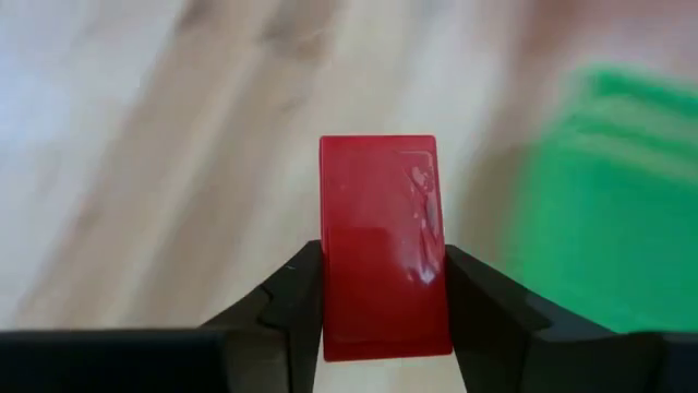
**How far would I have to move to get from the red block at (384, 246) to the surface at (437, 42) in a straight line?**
Approx. 6.2 inches

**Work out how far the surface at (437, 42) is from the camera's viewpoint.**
Approx. 8.1 inches

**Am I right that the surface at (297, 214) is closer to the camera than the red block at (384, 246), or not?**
No

